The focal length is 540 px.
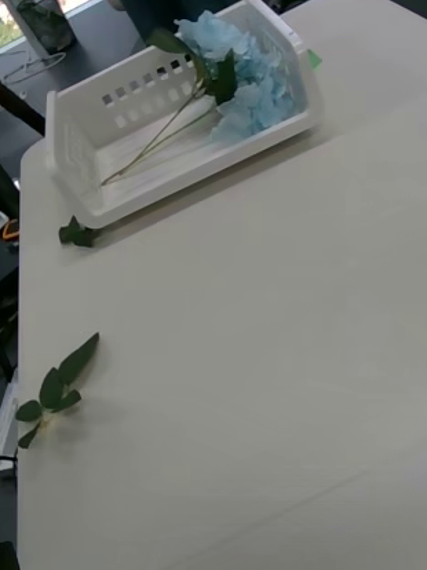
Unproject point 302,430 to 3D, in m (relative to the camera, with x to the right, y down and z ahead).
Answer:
(0.077, 0.125, 0.461)

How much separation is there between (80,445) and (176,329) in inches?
6.07

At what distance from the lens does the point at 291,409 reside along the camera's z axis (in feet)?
1.569

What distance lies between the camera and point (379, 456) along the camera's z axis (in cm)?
42.0

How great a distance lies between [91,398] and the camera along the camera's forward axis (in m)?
0.584

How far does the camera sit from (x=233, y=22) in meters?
0.854

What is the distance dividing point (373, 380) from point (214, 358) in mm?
165

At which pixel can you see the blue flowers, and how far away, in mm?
(238, 69), 729 mm

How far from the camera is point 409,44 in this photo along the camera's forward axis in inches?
31.52

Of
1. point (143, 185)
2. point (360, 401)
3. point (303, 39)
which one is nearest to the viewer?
point (360, 401)

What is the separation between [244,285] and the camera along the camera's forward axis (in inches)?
23.81

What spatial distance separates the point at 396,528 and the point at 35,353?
46.5cm

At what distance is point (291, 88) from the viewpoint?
0.747m

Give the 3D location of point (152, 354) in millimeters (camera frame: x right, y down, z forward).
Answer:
(-66, 76, 591)

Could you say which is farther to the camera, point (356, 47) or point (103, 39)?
point (103, 39)

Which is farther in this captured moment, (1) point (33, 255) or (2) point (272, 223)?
(1) point (33, 255)

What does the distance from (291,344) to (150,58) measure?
1.912 feet

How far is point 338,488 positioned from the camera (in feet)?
1.367
